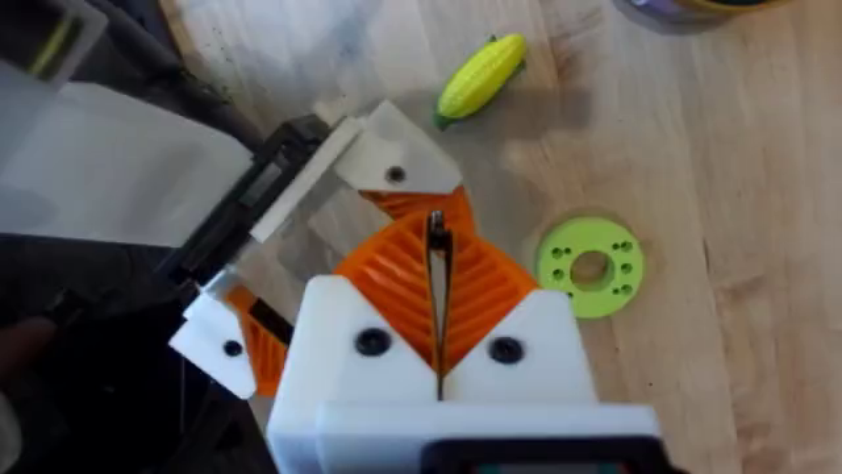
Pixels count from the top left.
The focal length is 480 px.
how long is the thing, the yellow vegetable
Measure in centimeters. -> 9.1
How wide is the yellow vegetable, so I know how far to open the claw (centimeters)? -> 3.3
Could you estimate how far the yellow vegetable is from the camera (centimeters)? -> 36.1
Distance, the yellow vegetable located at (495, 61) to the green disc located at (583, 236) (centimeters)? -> 15.9
